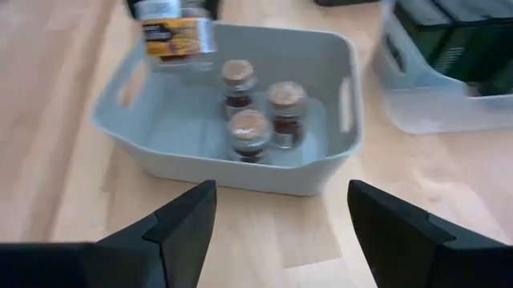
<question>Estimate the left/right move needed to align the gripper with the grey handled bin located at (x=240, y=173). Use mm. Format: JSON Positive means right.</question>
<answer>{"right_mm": -25}</answer>
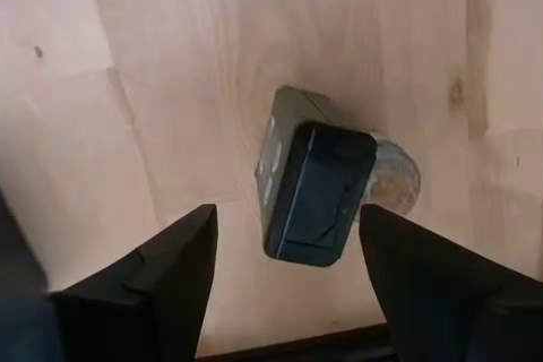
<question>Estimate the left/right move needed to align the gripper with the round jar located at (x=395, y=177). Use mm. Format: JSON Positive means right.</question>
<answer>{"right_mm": 51}</answer>
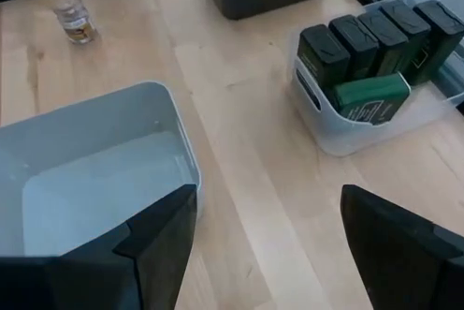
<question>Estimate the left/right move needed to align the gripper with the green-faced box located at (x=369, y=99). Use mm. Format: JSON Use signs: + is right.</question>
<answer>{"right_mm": 121}</answer>
